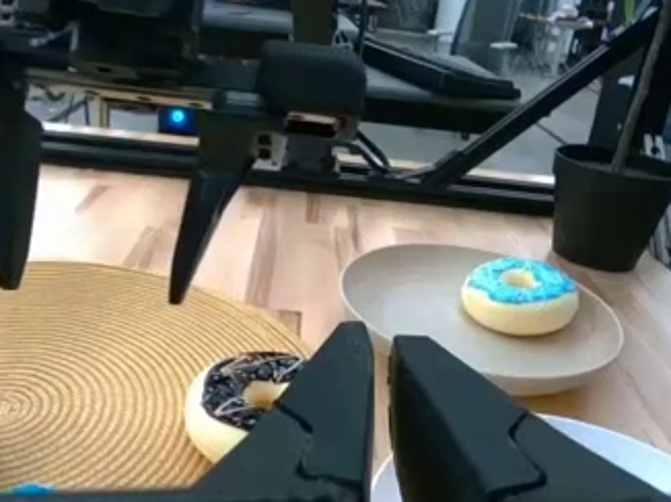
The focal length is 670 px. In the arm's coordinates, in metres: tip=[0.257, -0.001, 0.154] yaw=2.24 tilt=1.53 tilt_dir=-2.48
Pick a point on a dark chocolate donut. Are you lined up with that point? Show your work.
Dark chocolate donut: pixel (245, 391)
Where the gripper would land if lowered vertically: below the image
Gap right in the image ≈ -0.036 m
Gap up in the image ≈ 0.194 m
Image right, in the arm's axes = (cos(yaw), sin(yaw)) = (cos(2.24), sin(2.24)) = (-0.620, 0.784)
Image up, in the arm's axes = (-sin(yaw), cos(yaw)) = (-0.784, -0.620)
Move = gap right × image right + gap up × image up = -0.036 × (-0.620, 0.784) + 0.194 × (-0.784, -0.620) = (-0.130, -0.149) m
Target = tip + move = (0.257, -0.001) + (-0.130, -0.149) = (0.127, -0.150) m
Distance to move = √((-0.130)² + (-0.149)²) = 0.198 m
Lined up (within 0.02 m)? 0.198 ≥ 0.02, so no
